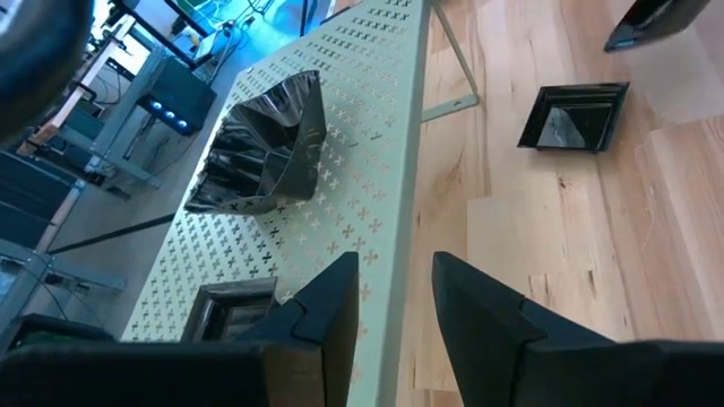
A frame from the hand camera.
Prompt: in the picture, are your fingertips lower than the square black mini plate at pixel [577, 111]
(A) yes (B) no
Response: (A) yes

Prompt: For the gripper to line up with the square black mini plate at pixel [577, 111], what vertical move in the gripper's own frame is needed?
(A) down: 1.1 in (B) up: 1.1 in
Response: (B) up: 1.1 in

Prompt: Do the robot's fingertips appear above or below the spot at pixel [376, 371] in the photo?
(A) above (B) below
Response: (A) above

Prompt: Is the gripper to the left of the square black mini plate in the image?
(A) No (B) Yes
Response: (B) Yes

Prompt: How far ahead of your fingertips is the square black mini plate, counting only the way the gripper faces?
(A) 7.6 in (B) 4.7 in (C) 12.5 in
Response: (A) 7.6 in

